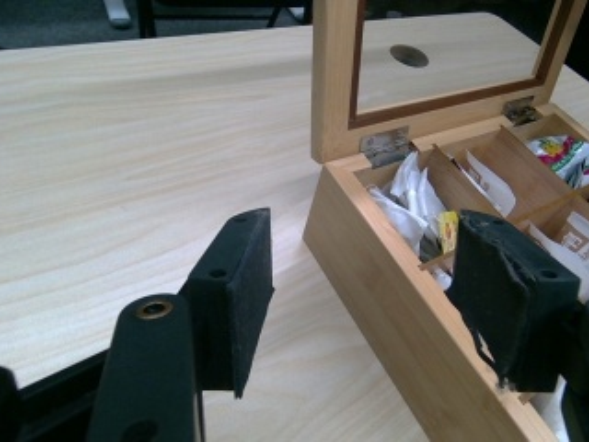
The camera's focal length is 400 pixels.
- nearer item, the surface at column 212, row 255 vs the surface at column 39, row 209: the surface at column 212, row 255
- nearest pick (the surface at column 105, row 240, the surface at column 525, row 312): the surface at column 525, row 312
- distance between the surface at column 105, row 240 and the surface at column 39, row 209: 49 millimeters
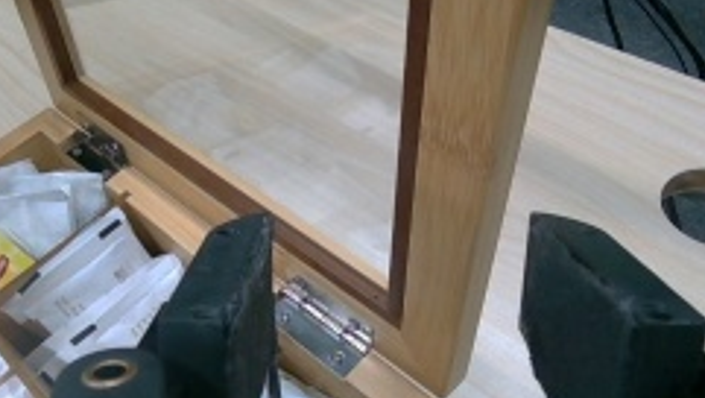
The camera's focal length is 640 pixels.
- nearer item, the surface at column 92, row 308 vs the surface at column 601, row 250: the surface at column 601, row 250
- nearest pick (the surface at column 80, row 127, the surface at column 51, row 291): the surface at column 51, row 291
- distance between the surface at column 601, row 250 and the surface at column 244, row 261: 47 millimeters
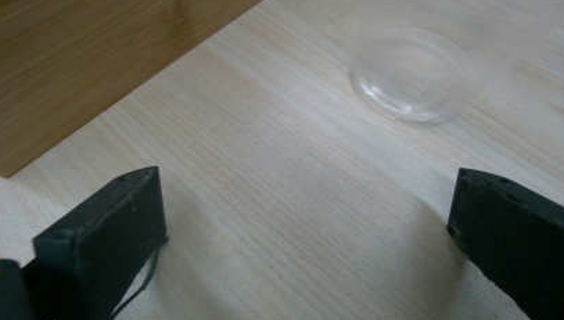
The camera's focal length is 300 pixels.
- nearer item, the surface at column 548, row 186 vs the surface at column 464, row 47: the surface at column 548, row 186
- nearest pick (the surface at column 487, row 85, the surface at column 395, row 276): the surface at column 395, row 276
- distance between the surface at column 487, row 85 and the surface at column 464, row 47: 19 millimeters
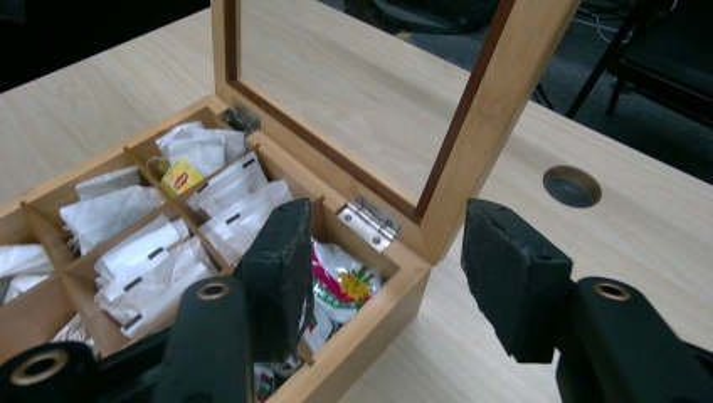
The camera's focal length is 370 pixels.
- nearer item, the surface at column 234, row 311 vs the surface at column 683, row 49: the surface at column 234, row 311
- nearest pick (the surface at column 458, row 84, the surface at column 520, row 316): the surface at column 520, row 316
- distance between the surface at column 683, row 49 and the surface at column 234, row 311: 1120 millimeters
